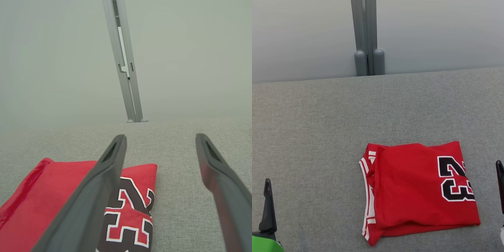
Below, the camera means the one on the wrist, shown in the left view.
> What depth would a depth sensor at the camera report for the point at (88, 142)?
17.6 in
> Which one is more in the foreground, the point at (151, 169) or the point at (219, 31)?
the point at (151, 169)
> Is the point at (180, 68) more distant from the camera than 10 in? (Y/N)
Y
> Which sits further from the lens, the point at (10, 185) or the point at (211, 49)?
the point at (211, 49)
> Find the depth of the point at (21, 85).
36.3 in
